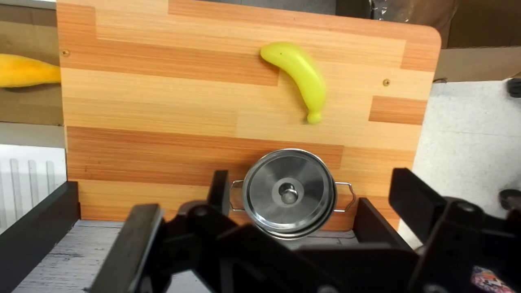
Question: What does the lid measure across?
Answer: 10.1 cm

Question: How far from the camera would you say the lid is?
Answer: 34.2 cm

